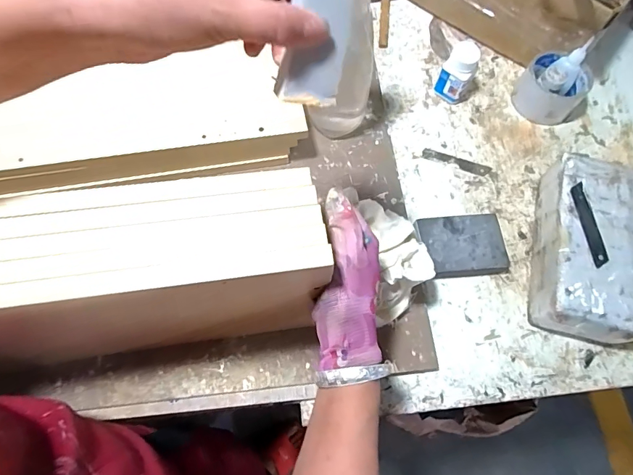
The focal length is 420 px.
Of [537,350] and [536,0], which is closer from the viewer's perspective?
[537,350]

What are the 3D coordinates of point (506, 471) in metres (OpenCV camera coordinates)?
(0.540, 0.662, 1.163)

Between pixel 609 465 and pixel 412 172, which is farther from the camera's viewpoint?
pixel 609 465

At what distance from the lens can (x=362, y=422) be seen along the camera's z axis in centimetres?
28.6

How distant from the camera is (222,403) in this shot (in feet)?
1.40

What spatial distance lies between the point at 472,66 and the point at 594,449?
123.8 cm

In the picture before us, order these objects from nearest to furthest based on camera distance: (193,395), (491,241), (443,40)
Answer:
(193,395), (491,241), (443,40)

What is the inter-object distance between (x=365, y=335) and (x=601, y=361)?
12.93 inches

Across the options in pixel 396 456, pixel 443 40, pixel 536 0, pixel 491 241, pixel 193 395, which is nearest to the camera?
pixel 193 395

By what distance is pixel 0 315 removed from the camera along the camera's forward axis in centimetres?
26.2

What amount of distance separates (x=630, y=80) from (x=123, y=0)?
0.73 metres

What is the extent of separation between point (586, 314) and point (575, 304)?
0.048 feet

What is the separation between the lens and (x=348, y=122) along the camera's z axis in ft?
1.75

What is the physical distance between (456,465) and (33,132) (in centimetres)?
131.3

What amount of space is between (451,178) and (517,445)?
103.6 centimetres

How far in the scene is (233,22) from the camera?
8.22 inches

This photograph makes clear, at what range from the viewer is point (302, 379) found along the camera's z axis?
43.1cm

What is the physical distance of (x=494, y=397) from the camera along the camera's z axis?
17.38 inches

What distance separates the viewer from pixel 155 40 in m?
0.21

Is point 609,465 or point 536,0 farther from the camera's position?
point 609,465

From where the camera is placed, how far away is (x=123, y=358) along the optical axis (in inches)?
17.42

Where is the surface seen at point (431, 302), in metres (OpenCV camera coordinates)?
(0.135, 0.076, 0.483)

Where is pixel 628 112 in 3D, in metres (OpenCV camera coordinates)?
(0.459, -0.183, 0.605)
